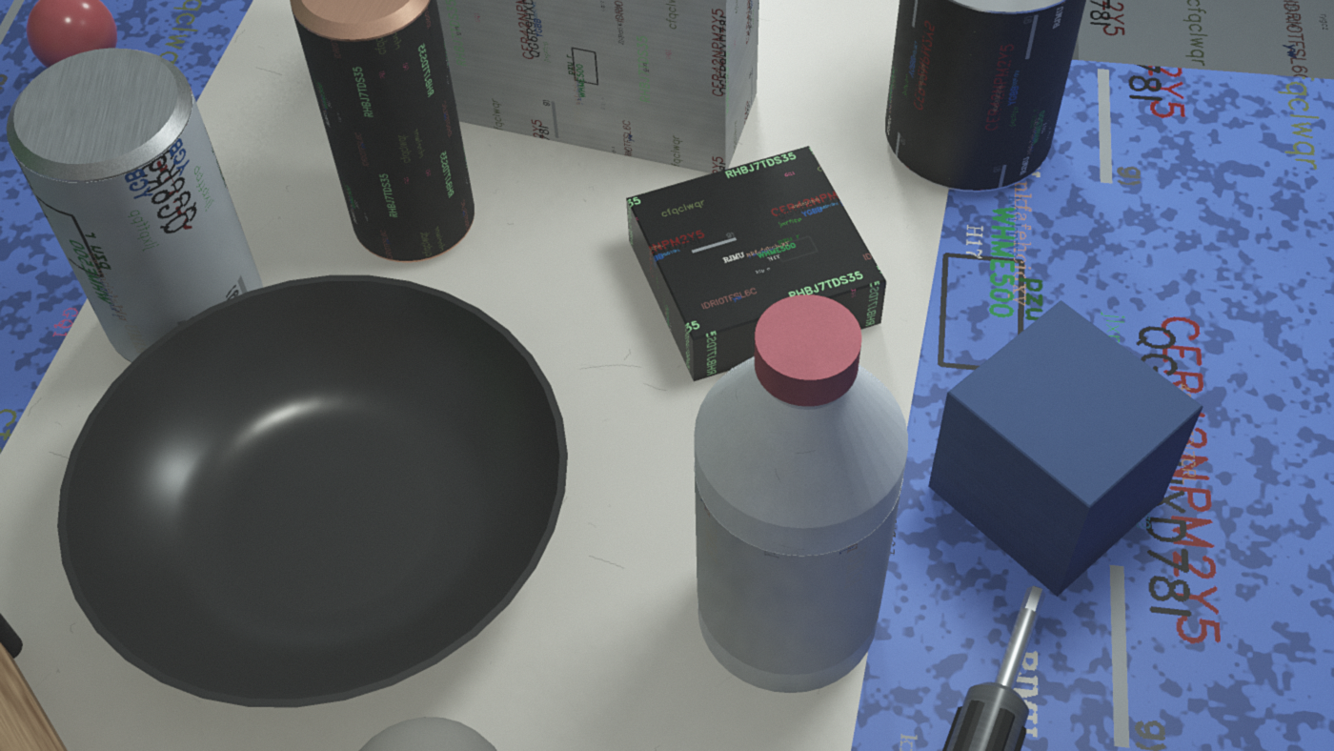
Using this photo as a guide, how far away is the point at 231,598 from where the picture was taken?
590 mm

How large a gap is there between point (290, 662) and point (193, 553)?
66 millimetres

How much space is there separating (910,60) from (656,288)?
0.460 feet

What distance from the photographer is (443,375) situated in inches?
24.91

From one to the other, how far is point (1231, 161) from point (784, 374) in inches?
14.02

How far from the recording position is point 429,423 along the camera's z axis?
0.63 meters

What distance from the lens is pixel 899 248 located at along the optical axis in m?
0.69

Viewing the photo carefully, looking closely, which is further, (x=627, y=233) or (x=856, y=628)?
(x=627, y=233)

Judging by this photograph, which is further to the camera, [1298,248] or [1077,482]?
[1298,248]

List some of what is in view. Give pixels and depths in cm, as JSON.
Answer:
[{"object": "block", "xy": [1060, 445], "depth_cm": 55.0}, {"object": "ball", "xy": [69, 29], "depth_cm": 73.0}]

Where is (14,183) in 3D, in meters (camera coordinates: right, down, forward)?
(-0.293, -0.086, 0.722)

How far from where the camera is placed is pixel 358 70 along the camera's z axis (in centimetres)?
59.1

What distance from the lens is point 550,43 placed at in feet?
2.22

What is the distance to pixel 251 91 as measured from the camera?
75.0 cm

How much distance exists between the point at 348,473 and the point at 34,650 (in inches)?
5.08

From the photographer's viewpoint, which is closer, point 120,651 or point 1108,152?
point 120,651

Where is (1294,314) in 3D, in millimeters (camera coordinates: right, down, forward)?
(258, -25, 661)

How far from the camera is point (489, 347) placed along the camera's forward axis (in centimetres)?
62.2
